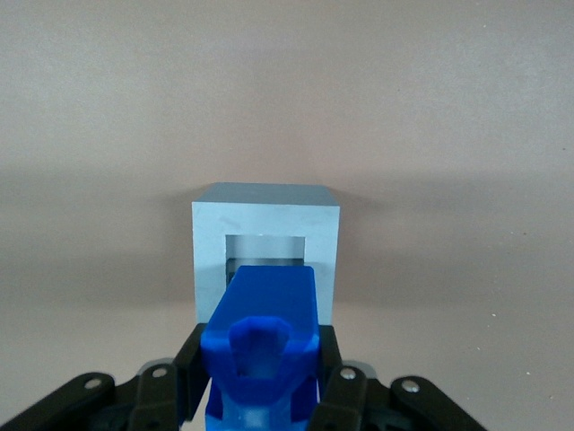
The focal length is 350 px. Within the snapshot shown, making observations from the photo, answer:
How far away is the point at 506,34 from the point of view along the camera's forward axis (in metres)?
0.266

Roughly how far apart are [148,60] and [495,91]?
10.76 inches

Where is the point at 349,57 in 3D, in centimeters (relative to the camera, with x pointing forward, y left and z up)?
(26.5, -4.5, 12.2)

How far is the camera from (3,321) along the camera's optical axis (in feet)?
0.990

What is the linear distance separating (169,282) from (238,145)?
13.3cm

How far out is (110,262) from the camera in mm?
294

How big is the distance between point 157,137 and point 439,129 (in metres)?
0.228

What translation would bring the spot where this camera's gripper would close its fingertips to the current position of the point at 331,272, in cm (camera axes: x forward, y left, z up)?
(6.8, -3.6, 1.7)

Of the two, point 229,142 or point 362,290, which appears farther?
point 362,290

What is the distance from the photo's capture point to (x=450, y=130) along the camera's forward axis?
0.281 m

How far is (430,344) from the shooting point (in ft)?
1.073

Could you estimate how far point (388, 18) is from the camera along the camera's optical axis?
260mm

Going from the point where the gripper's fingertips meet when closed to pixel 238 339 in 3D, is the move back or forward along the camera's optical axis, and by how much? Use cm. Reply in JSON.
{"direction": "back", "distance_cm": 2.0}

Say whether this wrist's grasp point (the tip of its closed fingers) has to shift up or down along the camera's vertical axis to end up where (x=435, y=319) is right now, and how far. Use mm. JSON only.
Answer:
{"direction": "down", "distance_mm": 43}

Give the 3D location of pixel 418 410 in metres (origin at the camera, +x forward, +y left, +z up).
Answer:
(0.090, -0.034, -0.051)

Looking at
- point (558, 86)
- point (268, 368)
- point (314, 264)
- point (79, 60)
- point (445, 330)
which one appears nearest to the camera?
point (268, 368)

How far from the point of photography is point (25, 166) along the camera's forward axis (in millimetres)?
273

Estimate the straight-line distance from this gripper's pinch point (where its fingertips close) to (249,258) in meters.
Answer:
0.078

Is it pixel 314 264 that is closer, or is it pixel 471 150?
pixel 314 264

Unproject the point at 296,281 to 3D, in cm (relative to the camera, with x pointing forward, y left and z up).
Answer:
(17.9, -0.3, -3.4)

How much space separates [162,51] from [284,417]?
25.6 centimetres

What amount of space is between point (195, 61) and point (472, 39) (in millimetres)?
214

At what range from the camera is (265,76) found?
26.6 centimetres

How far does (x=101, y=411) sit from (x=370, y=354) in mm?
276

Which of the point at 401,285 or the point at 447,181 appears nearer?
the point at 447,181

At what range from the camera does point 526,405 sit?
34.8 cm

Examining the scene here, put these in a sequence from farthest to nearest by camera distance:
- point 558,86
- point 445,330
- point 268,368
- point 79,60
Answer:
point 445,330, point 558,86, point 79,60, point 268,368
